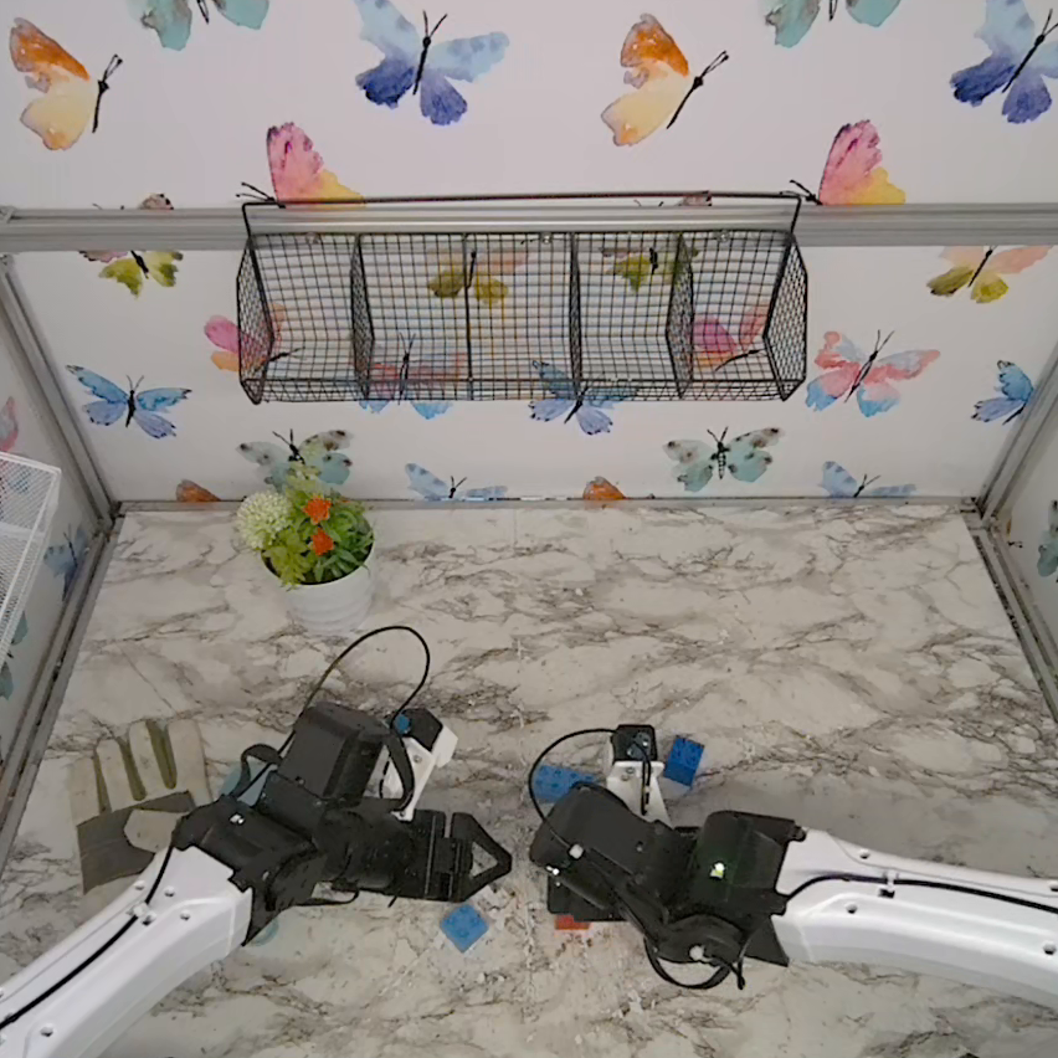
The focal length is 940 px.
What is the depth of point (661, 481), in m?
1.249
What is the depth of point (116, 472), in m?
1.228
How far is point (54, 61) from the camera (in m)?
0.849
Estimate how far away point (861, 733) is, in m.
1.016
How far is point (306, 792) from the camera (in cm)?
63.9
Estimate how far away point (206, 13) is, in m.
0.823
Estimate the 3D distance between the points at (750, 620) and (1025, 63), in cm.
60.5
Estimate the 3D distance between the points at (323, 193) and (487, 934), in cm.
74.6
